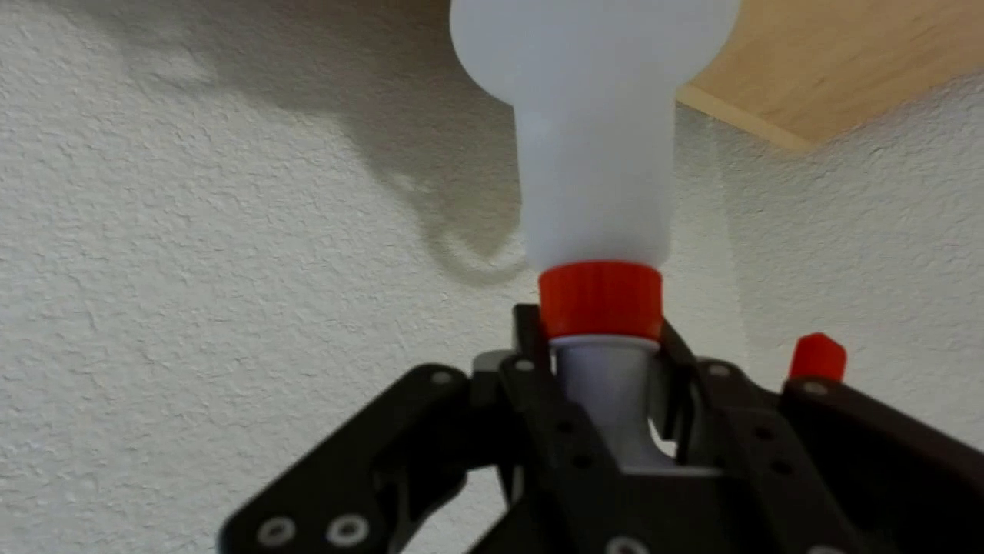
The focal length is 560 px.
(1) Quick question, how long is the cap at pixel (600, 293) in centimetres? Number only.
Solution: 3.2
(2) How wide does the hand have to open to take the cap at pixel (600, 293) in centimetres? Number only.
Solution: 2.0
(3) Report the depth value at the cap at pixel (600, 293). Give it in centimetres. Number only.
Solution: 14.5
